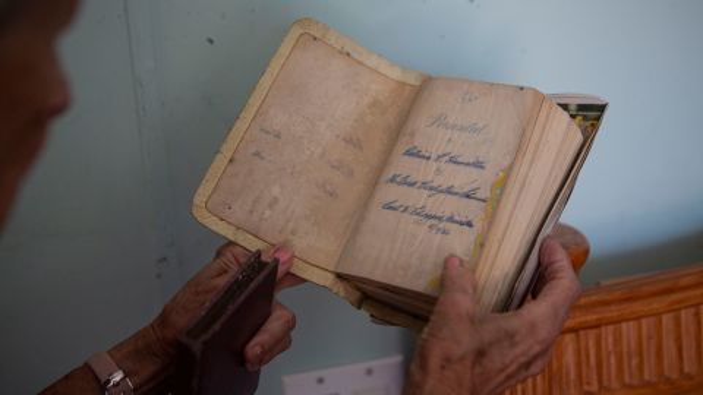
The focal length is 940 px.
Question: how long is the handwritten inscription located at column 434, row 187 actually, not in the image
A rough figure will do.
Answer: Measured end to end, the handwritten inscription located at column 434, row 187 is approximately 6 centimetres.

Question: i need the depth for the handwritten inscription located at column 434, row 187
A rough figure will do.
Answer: Looking through the camera, the handwritten inscription located at column 434, row 187 is about 57 centimetres away.

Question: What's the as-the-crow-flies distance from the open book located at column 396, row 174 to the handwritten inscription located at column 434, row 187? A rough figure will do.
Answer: The 3D distance between the open book located at column 396, row 174 and the handwritten inscription located at column 434, row 187 comes to 3 centimetres.

